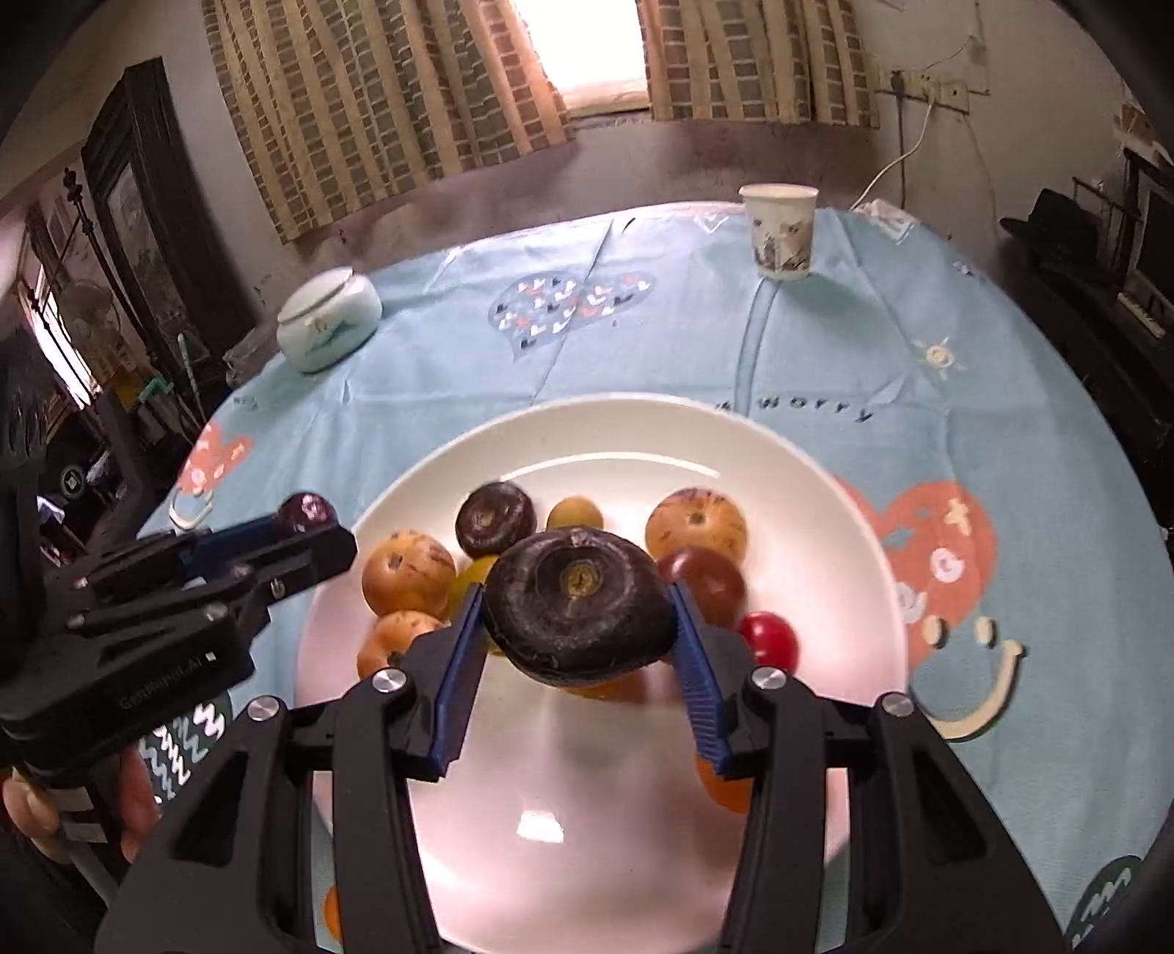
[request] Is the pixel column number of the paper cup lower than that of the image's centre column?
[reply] No.
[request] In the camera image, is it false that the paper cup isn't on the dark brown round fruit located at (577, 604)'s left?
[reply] No.
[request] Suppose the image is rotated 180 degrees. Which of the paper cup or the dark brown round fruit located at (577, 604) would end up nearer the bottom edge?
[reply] The paper cup.
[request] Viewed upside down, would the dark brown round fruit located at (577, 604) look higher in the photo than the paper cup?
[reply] Yes.
